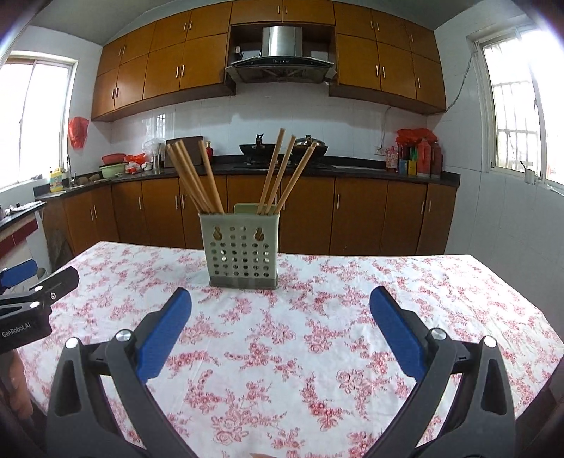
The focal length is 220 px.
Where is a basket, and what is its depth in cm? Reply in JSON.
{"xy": [239, 240], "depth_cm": 35.0}
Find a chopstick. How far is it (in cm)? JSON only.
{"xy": [298, 171], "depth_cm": 29.2}
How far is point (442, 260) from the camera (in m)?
0.483
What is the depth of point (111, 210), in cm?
150.3
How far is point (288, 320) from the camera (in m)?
0.308
